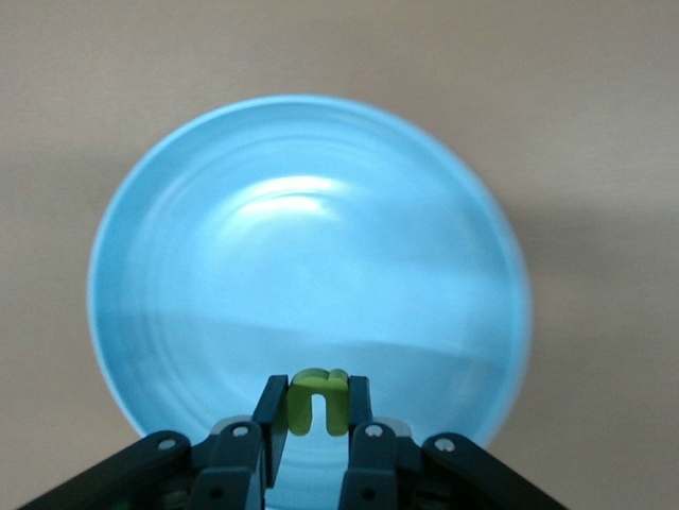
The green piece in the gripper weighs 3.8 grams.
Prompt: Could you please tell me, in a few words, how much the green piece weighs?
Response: 3.8 grams

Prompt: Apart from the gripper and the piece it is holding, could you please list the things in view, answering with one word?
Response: Plate

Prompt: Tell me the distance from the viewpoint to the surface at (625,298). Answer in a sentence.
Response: Along the camera's viewing axis, the surface at (625,298) is 19.7 cm out.

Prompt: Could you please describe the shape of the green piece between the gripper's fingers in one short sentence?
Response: It is an arch with two rounded legs, like a lowercase letter.

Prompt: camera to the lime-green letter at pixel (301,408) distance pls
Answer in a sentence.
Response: The depth of the lime-green letter at pixel (301,408) is 14.9 cm.

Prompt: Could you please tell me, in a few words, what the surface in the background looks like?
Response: A plain beige-brown surface

